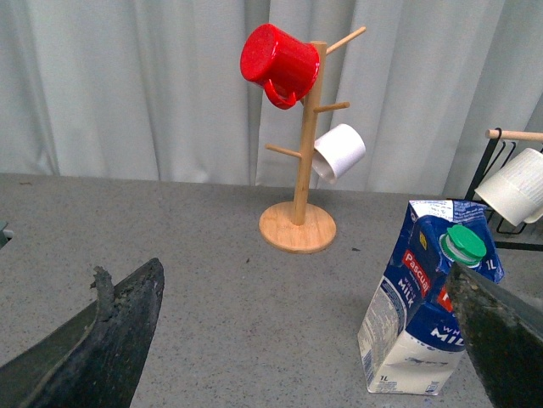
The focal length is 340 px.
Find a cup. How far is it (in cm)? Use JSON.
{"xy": [340, 148], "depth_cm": 49.4}
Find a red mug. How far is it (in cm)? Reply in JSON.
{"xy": [280, 63], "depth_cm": 36.9}
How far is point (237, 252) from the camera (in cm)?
52.0
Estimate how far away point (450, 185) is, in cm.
70.9
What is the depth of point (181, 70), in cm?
57.1
